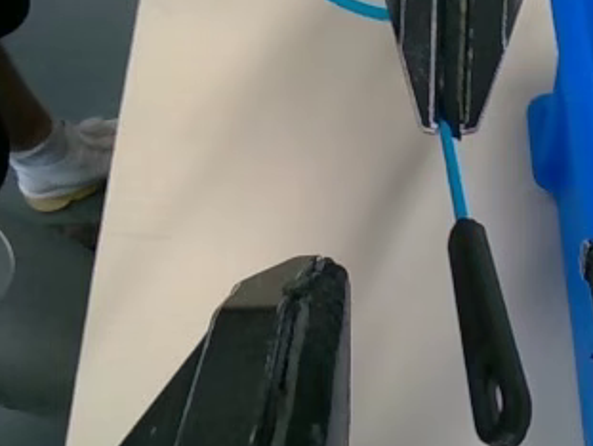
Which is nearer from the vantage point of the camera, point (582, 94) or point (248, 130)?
point (582, 94)

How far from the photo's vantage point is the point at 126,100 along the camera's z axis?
1.174 ft

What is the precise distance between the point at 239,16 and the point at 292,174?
0.100m

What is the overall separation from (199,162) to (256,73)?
0.053 meters

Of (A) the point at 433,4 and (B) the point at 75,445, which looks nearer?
(A) the point at 433,4

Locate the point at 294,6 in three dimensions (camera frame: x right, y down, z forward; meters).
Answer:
(0.000, -0.107, 0.370)

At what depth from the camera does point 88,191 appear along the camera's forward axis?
1.072 metres

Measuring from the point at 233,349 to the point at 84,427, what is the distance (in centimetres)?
23.2

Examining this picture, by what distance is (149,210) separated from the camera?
32.5 cm

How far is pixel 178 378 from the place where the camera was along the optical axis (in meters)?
0.071

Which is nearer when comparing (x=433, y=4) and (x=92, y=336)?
(x=433, y=4)

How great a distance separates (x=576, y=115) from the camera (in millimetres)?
209

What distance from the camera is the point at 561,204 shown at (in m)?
0.270

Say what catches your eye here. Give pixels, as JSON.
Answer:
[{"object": "net", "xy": [454, 162]}]

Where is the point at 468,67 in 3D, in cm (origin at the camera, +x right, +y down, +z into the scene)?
(3.1, -2.8, 13.2)

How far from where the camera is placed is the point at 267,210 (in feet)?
1.029

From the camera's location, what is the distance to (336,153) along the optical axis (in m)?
0.321
